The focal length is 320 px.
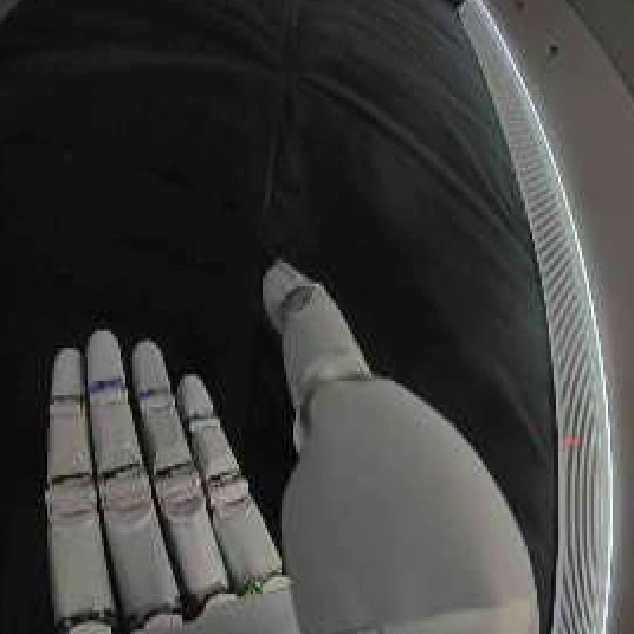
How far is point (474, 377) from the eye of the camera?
2.762ft

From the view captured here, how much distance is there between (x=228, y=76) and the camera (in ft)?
2.364

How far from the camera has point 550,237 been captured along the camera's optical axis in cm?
138.0

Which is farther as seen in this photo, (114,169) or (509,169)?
(509,169)

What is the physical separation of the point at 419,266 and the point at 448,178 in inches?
17.15

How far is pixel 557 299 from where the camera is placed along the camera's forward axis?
1270 mm

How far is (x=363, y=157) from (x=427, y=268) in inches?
11.83

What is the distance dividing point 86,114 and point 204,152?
0.260 metres

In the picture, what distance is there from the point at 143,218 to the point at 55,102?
316mm

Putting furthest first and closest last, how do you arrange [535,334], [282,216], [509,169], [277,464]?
[509,169] > [535,334] > [282,216] > [277,464]

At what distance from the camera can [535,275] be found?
132.4cm

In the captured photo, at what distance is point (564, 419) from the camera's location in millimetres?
1084

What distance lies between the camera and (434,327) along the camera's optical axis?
0.805m

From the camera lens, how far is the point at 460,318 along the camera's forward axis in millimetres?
880

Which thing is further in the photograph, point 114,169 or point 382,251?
point 382,251

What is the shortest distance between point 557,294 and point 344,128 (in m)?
1.150

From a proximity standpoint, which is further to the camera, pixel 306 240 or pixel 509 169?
pixel 509 169

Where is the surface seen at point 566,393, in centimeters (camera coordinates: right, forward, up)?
(106.8, 111.4, -20.4)

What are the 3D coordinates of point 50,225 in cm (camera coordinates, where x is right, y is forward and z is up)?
(-44.4, 42.8, 15.0)

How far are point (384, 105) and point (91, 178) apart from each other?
91.2cm

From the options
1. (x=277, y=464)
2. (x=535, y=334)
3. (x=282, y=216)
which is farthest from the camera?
(x=535, y=334)

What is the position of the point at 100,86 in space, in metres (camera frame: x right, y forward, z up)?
(-0.445, 0.544, 0.427)

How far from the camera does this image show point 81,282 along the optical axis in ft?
1.420
